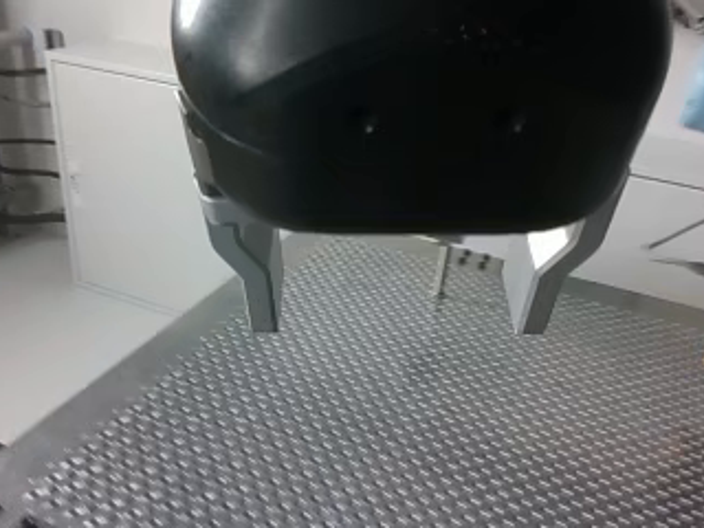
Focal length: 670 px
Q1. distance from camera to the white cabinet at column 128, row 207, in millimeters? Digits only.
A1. 1811

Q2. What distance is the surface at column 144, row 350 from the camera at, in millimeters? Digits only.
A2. 708

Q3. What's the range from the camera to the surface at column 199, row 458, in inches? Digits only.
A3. 22.8

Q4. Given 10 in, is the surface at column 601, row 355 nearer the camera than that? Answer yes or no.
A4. no

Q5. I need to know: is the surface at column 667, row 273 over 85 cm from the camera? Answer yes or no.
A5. yes

